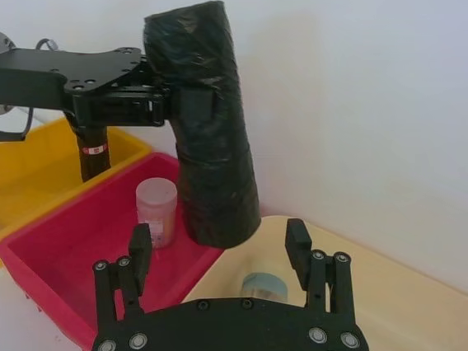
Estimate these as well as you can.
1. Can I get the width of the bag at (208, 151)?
4.2 cm
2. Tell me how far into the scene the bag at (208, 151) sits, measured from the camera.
19.2 cm
